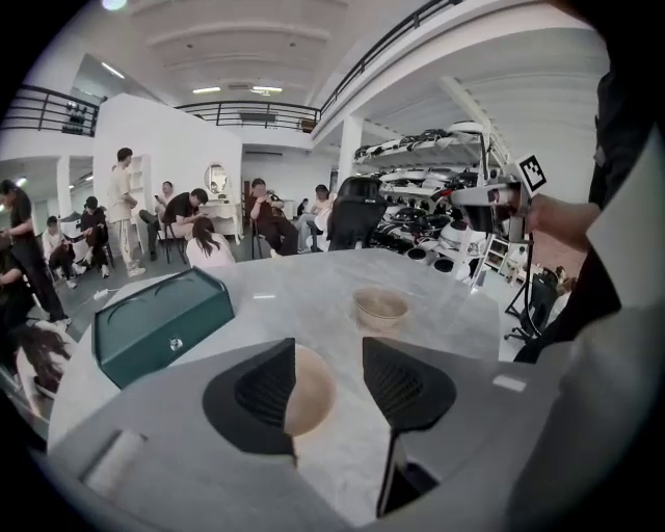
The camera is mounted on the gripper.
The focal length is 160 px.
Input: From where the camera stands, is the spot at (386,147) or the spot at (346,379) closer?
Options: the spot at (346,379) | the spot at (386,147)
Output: the spot at (346,379)
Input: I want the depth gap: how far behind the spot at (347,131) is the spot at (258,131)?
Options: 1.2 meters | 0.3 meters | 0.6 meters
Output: 1.2 meters
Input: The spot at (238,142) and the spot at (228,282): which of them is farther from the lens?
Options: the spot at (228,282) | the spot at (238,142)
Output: the spot at (238,142)
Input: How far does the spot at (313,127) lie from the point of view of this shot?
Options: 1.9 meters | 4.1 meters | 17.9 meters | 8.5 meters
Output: 4.1 meters
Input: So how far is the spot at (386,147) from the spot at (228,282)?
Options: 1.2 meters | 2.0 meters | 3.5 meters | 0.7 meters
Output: 2.0 meters
